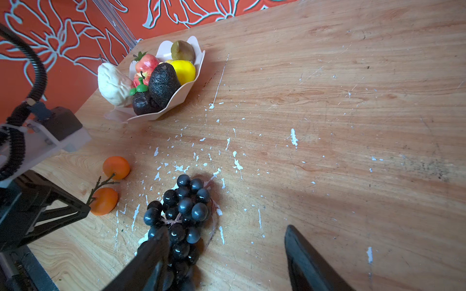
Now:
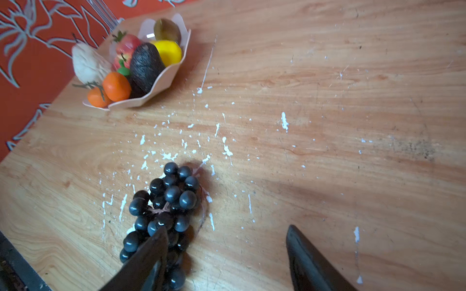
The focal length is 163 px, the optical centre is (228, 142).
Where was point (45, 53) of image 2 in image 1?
[72, 70]
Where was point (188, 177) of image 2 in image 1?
[200, 189]
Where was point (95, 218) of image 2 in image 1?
[109, 227]
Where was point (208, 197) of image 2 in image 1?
[218, 210]
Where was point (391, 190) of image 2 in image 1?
[404, 210]
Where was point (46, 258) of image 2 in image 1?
[60, 264]
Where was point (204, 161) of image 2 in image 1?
[215, 174]
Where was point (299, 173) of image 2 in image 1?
[309, 190]
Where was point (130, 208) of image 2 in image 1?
[145, 218]
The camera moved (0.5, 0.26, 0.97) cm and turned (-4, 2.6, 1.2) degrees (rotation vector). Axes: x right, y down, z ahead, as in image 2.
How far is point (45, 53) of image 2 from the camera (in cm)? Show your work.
Same point in image 1: (72, 70)
Lens distortion: small, but non-square pixels can throw off triangulation
Estimated depth ≈ 54.8 cm
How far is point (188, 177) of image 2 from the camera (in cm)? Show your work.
Same point in image 1: (200, 189)
Lens distortion: small
Corrected for the turn = (200, 189) rotated by (4, -2.6, -1.2) degrees = (194, 178)
Shift in x = 194 - 188 = 6 px, too small to triangulate
Estimated depth ≈ 20.2 cm
